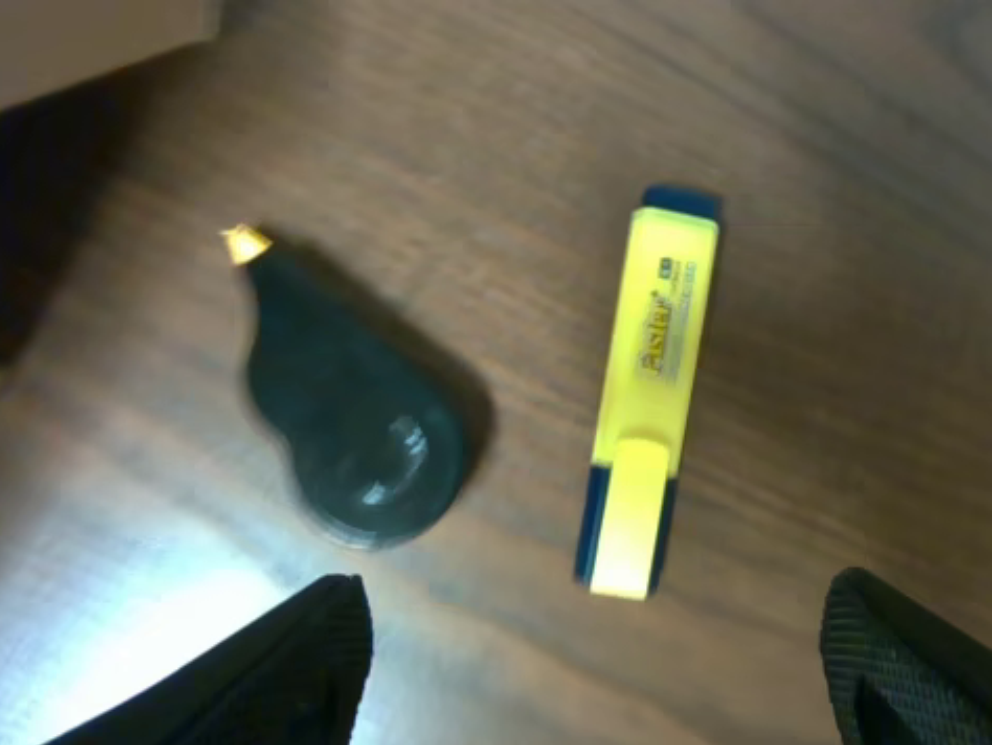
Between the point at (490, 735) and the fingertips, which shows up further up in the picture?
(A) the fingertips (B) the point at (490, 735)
(A) the fingertips
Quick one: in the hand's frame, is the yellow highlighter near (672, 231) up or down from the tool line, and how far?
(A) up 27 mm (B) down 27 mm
(A) up 27 mm
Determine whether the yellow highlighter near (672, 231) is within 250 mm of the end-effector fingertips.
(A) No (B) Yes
(B) Yes
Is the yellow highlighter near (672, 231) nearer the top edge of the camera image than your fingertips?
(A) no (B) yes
(B) yes
